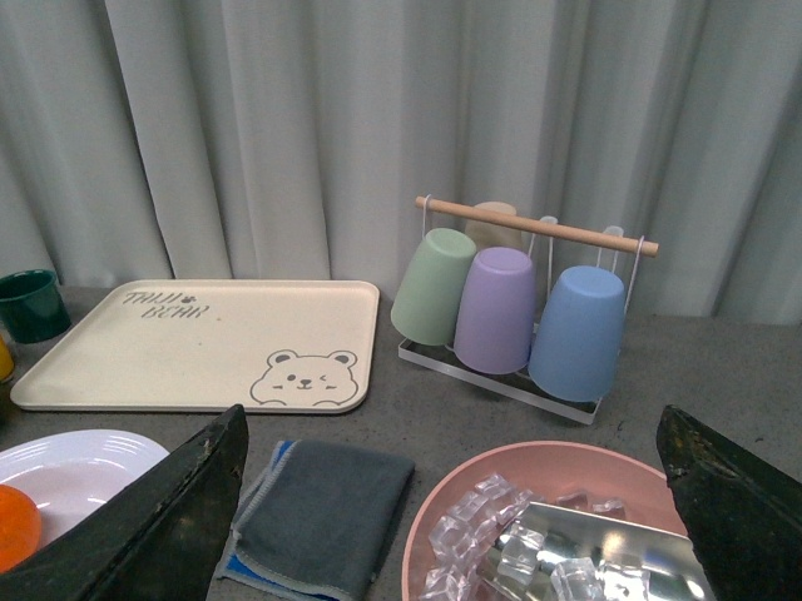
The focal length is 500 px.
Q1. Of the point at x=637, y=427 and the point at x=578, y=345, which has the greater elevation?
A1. the point at x=578, y=345

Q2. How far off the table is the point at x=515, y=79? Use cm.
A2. 29.8cm

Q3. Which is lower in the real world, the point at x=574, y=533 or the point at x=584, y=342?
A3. the point at x=574, y=533

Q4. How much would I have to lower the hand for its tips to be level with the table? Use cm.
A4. 28.2cm

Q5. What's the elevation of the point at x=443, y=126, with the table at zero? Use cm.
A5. 24.5cm

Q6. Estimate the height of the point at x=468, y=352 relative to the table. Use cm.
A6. 7.2cm

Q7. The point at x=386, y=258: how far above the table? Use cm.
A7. 6.8cm

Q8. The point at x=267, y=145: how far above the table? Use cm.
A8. 22.6cm

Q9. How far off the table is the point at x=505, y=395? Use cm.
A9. 0.0cm

